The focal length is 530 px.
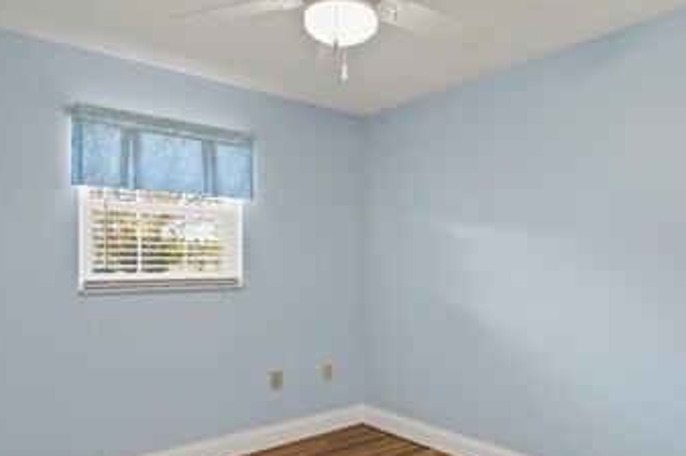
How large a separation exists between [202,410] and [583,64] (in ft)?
9.57

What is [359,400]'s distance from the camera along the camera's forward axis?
3996mm

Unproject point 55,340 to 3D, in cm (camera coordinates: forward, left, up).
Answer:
(284, 147, -59)

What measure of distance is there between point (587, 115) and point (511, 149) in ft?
1.57

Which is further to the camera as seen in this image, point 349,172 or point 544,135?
point 349,172

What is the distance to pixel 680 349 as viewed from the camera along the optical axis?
2.27 metres

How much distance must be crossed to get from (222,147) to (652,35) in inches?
95.3

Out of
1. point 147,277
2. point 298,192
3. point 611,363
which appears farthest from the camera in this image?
point 298,192

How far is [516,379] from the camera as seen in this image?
2.97 meters

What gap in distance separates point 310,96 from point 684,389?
281cm

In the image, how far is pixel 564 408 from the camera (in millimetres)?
2710

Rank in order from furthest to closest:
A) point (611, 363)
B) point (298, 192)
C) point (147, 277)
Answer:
point (298, 192), point (147, 277), point (611, 363)

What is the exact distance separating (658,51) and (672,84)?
0.59 ft

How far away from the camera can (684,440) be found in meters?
2.23

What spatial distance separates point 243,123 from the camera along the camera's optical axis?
3.56 m

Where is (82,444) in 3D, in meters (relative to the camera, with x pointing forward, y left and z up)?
(2.86, 1.37, -1.16)

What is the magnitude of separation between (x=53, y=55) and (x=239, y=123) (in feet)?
3.42

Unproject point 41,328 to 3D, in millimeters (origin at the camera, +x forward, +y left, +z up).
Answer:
(2808, 1520, -522)

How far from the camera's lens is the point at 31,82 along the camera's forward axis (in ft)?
9.42

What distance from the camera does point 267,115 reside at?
368cm

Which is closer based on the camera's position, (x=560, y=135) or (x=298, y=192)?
(x=560, y=135)

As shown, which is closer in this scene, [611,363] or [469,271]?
[611,363]

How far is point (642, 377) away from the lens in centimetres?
239
